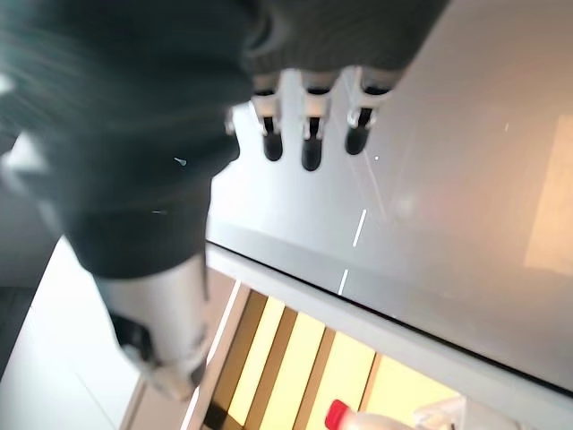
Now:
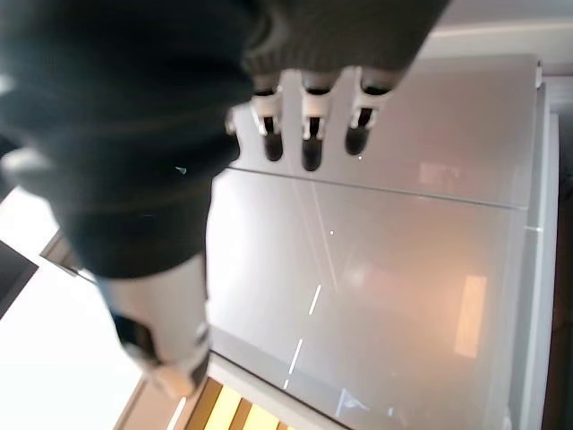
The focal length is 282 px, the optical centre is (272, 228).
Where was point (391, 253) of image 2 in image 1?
[448, 60]
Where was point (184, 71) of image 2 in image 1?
on the gripper
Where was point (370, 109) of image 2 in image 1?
on the gripper
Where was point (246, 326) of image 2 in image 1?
[241, 211]
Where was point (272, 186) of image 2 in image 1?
hidden
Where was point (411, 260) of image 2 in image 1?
[483, 59]
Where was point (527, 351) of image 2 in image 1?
out of view
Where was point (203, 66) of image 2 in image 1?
on the gripper
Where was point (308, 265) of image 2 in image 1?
hidden
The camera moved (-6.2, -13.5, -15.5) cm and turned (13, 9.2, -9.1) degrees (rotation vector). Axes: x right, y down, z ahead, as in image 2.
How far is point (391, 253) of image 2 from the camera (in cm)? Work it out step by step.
Same point in image 1: (448, 60)
Lens distortion: small
Corrected for the turn = (448, 60) rotated by (-13, -9.2, 9.1) degrees = (394, 168)
Parallax in y = 168 − 253 = -85 px
Pixels from centre = 168 − 228 = -60 px
Depth = (focal length × move down − pixels from centre × move ahead) / parallax = (282 × (-13.5) − (-60) × (-15.5)) / (-85) = (-3807 − 930) / (-85) = -4737 / (-85) = 55.7 cm
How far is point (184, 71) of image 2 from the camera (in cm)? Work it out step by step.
Same point in image 1: it moves with the camera, so can't triangulate
Estimated depth ≈ 4.9 cm
